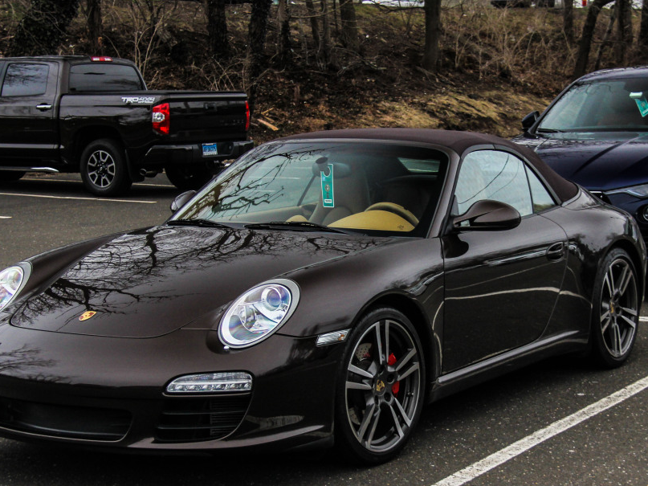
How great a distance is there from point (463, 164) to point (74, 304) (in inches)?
80.6

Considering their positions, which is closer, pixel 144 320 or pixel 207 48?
pixel 144 320

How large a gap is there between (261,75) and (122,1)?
152 inches

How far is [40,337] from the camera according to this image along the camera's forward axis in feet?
13.6

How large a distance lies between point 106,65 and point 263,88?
8.60m

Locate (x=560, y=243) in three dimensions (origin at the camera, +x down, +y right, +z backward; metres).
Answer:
(0.00, 1.27, -5.49)

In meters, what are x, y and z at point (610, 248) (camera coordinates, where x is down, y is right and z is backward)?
(0.03, 1.65, -5.89)

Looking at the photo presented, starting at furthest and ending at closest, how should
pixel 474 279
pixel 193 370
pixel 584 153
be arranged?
pixel 584 153 → pixel 474 279 → pixel 193 370

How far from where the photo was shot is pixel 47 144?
602 inches

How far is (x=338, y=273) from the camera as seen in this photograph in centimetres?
425

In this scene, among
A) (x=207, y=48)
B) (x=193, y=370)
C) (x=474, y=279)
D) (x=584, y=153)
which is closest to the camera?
(x=193, y=370)

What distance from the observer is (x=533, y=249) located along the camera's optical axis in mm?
5275

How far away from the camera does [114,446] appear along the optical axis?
3.89m

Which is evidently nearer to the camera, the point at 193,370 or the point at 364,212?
the point at 193,370

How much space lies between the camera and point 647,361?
6061 millimetres

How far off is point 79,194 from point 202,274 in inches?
443

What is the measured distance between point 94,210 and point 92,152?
6.62 feet

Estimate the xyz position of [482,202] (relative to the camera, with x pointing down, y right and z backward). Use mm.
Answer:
(-191, 755, -4893)

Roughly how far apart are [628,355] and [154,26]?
19640 millimetres

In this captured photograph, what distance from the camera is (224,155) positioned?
14999mm

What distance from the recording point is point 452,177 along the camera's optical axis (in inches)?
200

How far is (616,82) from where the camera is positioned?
30.8 ft

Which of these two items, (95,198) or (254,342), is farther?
(95,198)
